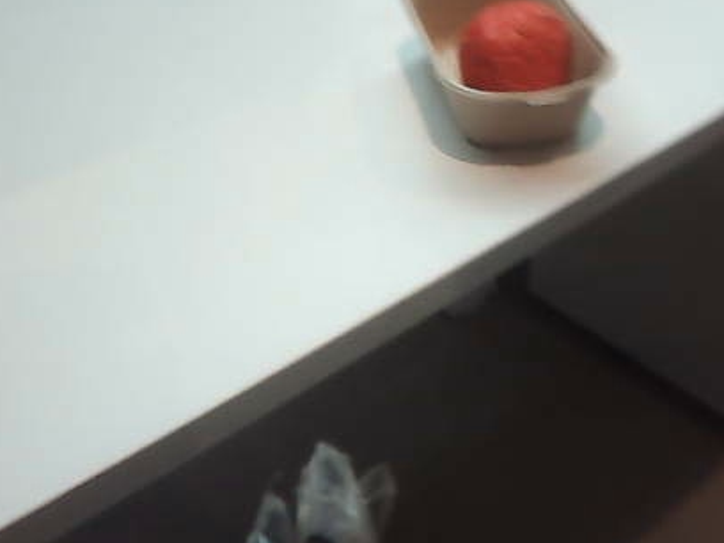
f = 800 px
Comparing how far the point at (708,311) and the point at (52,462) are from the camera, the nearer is the point at (52,462).
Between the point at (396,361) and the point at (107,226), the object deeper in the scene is the point at (396,361).
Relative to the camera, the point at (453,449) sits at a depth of 120 centimeters.
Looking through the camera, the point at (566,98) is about 47 centimeters away.
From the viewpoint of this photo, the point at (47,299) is 42 centimeters away.
